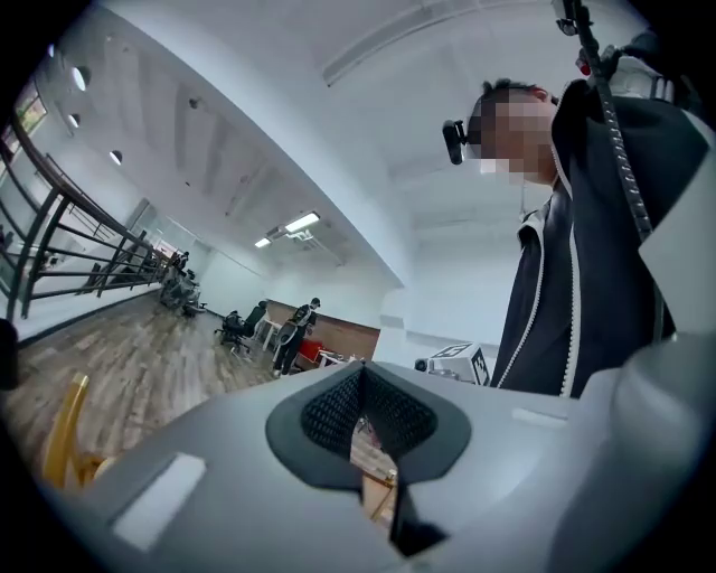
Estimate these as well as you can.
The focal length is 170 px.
Input: The point at 453,172 — depth? A rough figure will do. Reply in plain English.
Output: The camera is separated from the point at 453,172 by 1.8 meters.
Input: As seen in the photo, which lies farther from the camera: the point at 449,251 or the point at 342,344? Reply in plain English.
Output: Between the point at 449,251 and the point at 342,344, the more distant from the lens is the point at 342,344.
Input: distance from the point at 250,169 to the point at 453,172? A rough figure will do. Reply in plain English.
Output: Straight-line distance, the point at 250,169 to the point at 453,172: 3.9 meters.
Input: The point at 358,325 — depth? A rough figure will do. Reply in plain English.
Output: The point at 358,325 has a depth from the camera of 3.2 meters.
